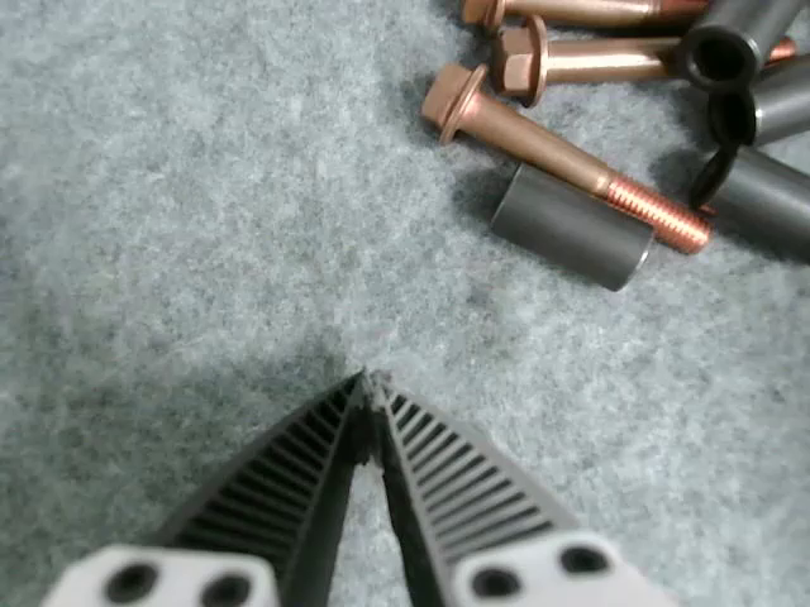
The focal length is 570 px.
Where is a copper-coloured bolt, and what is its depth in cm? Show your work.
Pixel: (529, 62)
Edges: (494, 59), (675, 66)
Apparent span = sqrt((675 - 494)^2 + (66 - 59)^2) = 181 px
Physical span: about 4.2 cm
Distance = focal length * physical span / apparent span = 570 * 4.2 / 181 = 13.2 cm
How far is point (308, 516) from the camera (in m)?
0.088
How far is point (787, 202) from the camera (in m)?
0.121
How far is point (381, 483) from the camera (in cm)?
13.1
